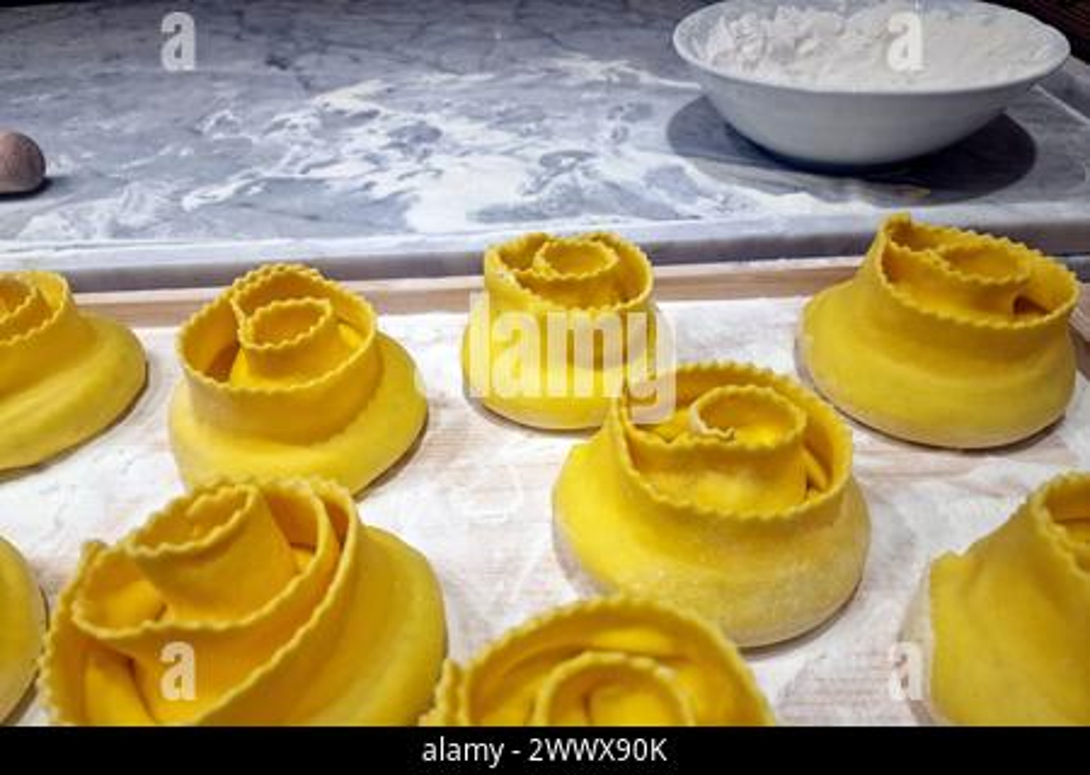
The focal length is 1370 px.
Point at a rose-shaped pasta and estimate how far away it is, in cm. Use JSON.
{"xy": [245, 616], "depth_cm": 27.5}
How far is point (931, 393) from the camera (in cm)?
34.9
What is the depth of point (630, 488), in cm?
30.5
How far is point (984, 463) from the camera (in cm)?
35.7
